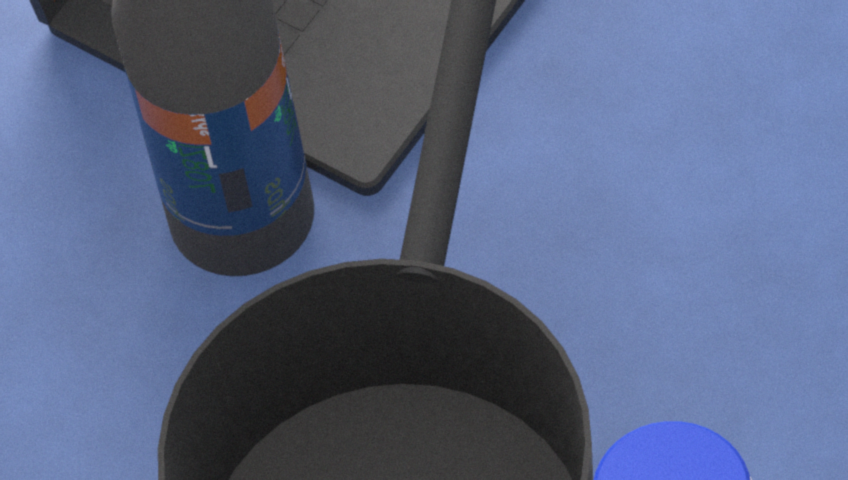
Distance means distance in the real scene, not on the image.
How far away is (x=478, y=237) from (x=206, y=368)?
0.666ft

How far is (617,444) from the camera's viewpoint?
5.313 feet

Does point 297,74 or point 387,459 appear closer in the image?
point 387,459

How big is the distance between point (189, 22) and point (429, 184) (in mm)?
142

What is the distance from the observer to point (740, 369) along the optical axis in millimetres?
1789

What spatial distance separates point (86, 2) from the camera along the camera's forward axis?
1.925 m

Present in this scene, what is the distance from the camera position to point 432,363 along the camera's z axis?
177.5 cm

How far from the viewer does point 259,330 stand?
1717 mm

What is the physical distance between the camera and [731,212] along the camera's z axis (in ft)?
6.025

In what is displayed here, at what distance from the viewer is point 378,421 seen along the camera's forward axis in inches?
70.32

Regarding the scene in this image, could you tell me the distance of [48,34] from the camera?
6.336 ft

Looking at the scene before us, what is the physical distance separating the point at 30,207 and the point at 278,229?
0.143 meters

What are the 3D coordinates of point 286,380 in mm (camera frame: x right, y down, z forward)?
(-67, 69, 1764)

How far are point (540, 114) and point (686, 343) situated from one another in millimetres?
157

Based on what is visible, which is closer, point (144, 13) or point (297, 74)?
point (144, 13)

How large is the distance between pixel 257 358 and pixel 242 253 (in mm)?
103

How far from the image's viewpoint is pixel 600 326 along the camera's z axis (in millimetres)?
1808

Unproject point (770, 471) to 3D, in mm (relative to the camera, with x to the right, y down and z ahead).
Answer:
(169, 113, 1758)

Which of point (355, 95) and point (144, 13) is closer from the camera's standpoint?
point (144, 13)

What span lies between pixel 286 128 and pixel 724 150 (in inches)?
9.41

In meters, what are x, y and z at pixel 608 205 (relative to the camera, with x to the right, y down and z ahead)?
(0.094, -0.018, 1.845)
